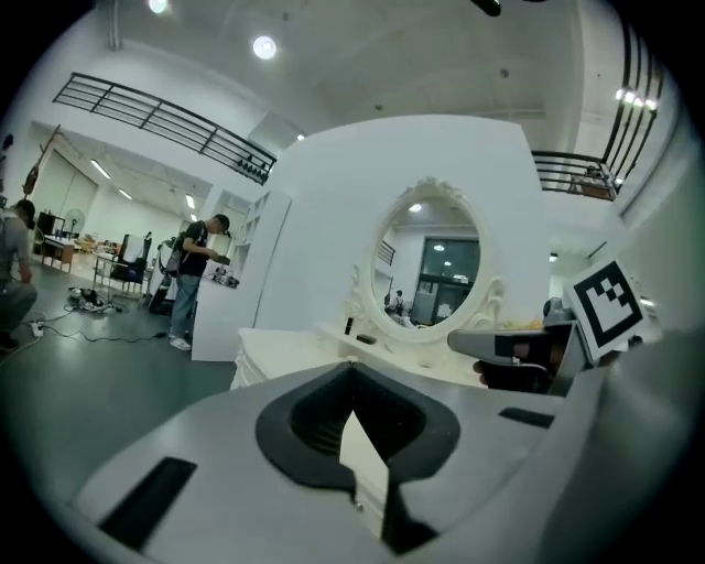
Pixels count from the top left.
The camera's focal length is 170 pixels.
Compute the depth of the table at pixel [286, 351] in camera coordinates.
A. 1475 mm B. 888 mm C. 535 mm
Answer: C. 535 mm
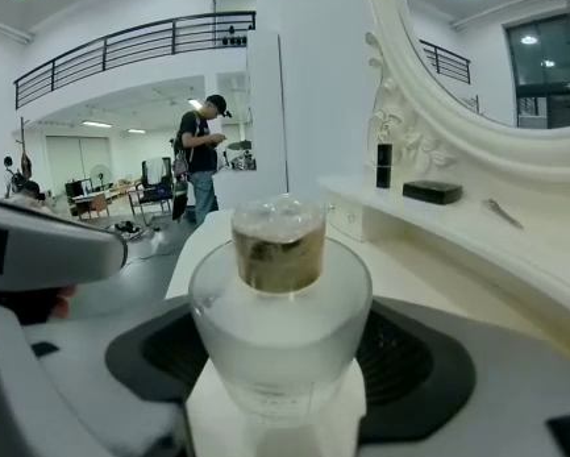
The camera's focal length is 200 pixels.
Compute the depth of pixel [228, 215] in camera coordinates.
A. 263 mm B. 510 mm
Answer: B. 510 mm
